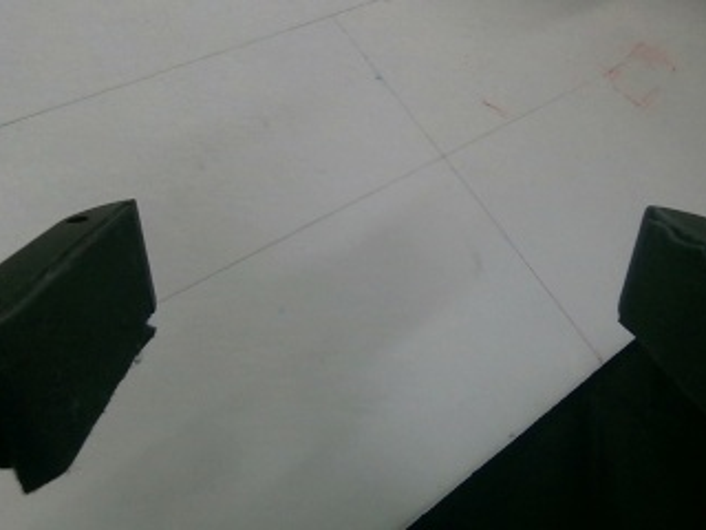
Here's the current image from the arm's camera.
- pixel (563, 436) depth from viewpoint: 6.8 inches
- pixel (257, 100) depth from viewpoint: 8.2 inches
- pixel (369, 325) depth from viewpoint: 7.0 inches
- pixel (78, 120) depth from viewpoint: 7.5 inches
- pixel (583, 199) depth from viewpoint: 8.6 inches
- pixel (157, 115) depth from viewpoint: 7.8 inches
